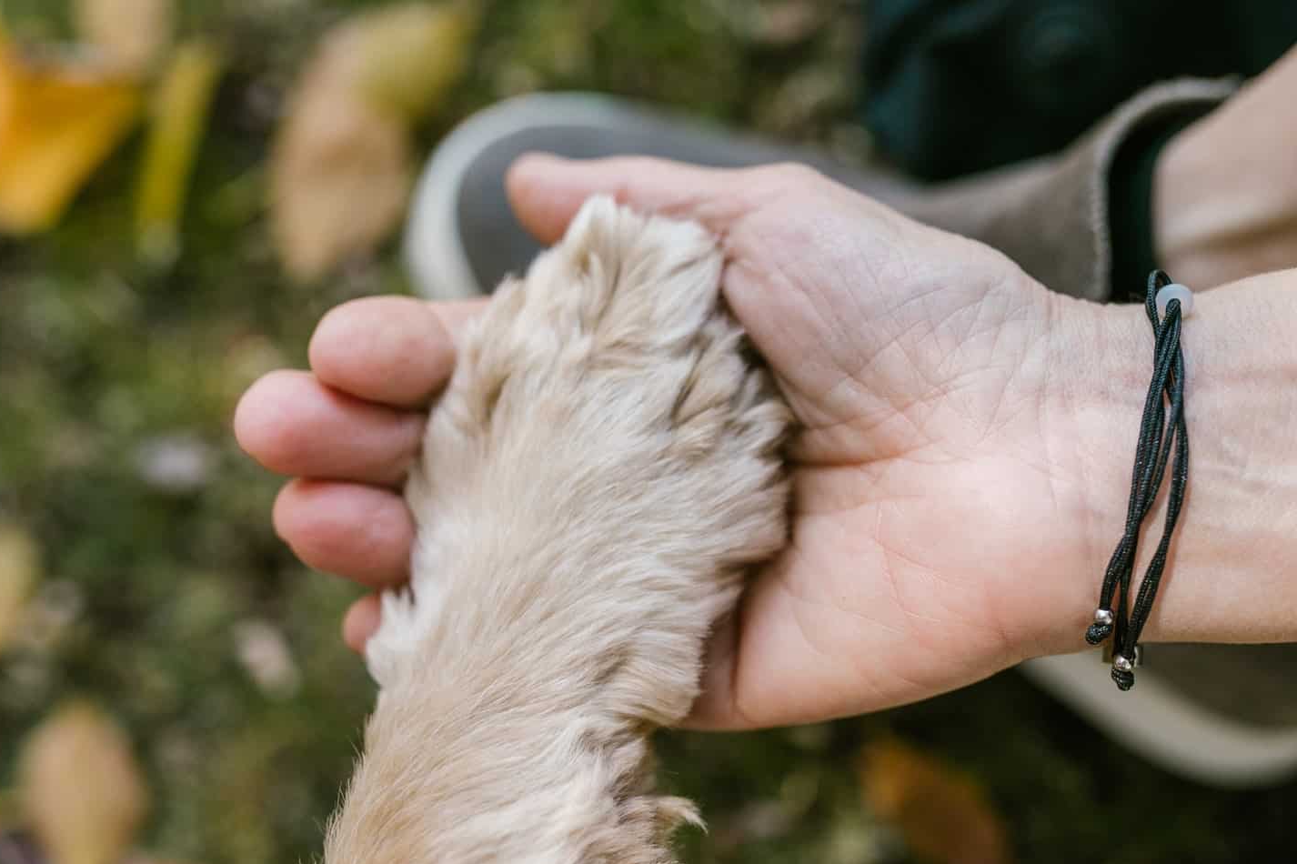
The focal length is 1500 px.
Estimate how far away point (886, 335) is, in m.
0.24
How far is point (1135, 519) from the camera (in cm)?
23.0
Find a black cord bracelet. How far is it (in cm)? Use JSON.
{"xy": [1146, 484], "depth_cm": 23.0}
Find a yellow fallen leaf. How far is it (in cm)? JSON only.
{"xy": [173, 149], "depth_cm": 38.5}
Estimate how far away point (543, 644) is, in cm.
22.9
